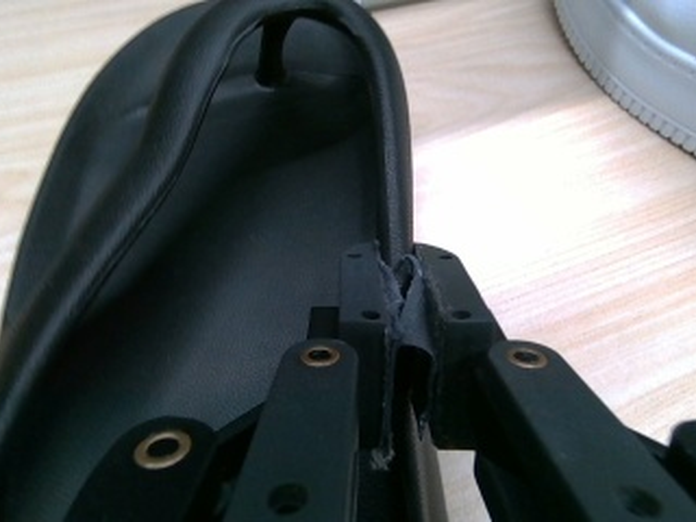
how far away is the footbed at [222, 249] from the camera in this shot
Estimated at 6.1 inches.
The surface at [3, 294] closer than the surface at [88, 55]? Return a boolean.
true
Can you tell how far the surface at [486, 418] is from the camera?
Close to 2.8 inches.
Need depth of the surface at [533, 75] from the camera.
It's about 8.4 inches away.
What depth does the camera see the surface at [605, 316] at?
Close to 5.8 inches.
